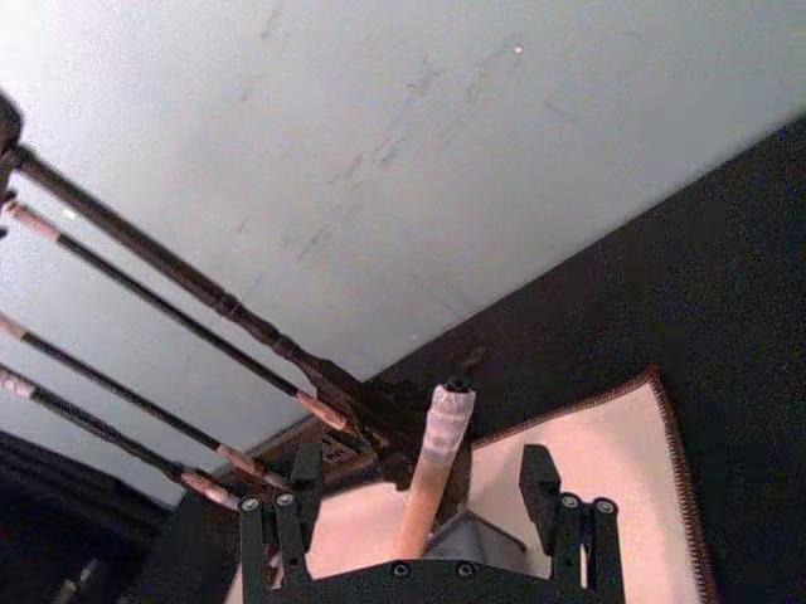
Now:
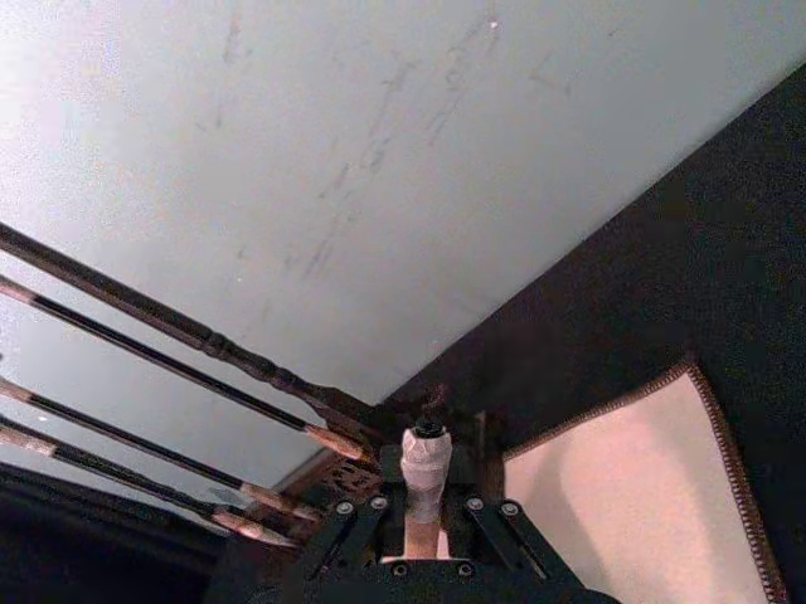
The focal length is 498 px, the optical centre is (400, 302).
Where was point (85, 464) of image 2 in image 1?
[62, 410]
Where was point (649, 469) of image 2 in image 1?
[605, 464]
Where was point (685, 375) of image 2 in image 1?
[647, 384]
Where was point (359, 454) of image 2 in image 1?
[343, 426]
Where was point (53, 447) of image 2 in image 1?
[32, 389]
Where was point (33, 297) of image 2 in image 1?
[58, 235]
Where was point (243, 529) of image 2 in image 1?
[209, 491]
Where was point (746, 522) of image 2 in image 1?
[683, 511]
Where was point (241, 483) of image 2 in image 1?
[218, 444]
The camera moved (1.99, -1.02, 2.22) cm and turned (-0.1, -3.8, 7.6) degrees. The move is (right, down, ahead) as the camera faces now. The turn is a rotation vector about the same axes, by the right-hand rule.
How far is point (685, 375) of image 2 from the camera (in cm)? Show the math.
In image 1: (647, 384)
Lens distortion: small
Corrected for the turn = (647, 384) rotated by (0.1, 3.8, -7.6) degrees = (699, 349)
Disparity in y = 349 − 375 = -26 px
Pixels from centre = 349 − 302 = 47 px
Depth = (focal length × move down − pixels from centre × move ahead) ÷ disparity = (498 × (-1.02) − 47 × 2.22) ÷ (-26) = (-507.96 − 104.34) ÷ (-26) = -612.3 ÷ (-26) = 23.5 cm
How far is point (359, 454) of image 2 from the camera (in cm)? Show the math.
In image 1: (343, 426)
Lens distortion: small
Corrected for the turn = (343, 426) rotated by (0.1, 3.8, -7.6) degrees = (393, 429)
Disparity in x = 393 − 359 = 34 px
Pixels from centre = 393 − 400 = -7 px
Depth = (focal length × move right − pixels from centre × move ahead) ÷ disparity = (498 × 1.99 − (-7) × 2.22) ÷ 34 = (991.02 − (-15.54)) ÷ 34 = 1006.56 ÷ 34 = 29.6 cm
